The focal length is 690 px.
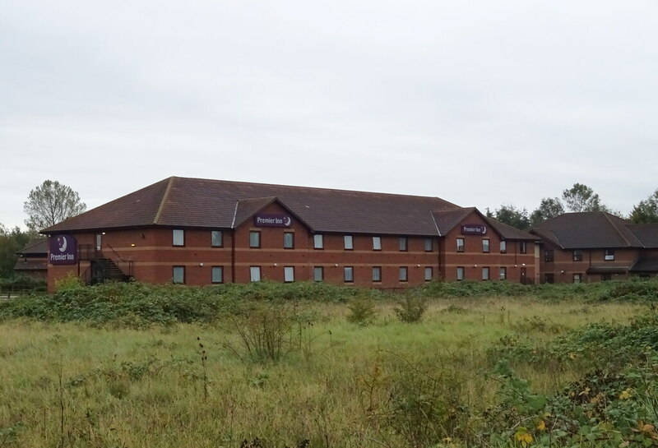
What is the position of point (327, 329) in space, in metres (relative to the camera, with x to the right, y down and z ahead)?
(-0.03, 2.97, 19.39)

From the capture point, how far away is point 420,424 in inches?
279

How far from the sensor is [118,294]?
93.2ft

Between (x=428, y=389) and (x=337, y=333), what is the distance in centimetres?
1056

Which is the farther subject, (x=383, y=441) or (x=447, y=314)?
(x=447, y=314)

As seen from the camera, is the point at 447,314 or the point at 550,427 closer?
the point at 550,427

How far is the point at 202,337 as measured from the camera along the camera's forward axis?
18062 mm

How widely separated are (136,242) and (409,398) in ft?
128

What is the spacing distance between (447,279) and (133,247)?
26384 mm

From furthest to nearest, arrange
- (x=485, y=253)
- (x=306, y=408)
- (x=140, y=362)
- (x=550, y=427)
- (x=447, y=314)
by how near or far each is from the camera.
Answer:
(x=485, y=253), (x=447, y=314), (x=140, y=362), (x=306, y=408), (x=550, y=427)

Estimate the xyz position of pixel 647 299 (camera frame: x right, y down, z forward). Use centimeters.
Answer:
(1426, 339, 3078)

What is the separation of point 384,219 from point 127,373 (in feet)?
150

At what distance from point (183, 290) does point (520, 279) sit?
41.0 m

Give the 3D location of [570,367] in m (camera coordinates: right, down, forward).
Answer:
(4.07, 2.41, 11.59)

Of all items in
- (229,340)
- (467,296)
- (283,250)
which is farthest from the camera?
(283,250)

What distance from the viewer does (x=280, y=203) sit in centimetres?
4869

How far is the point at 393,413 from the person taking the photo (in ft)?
24.5

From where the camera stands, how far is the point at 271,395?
952 centimetres

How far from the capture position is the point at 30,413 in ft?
28.9

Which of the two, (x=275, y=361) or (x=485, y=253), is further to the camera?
(x=485, y=253)

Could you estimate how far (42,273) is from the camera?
72.0m

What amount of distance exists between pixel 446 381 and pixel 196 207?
1573 inches

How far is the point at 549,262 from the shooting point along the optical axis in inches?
2798
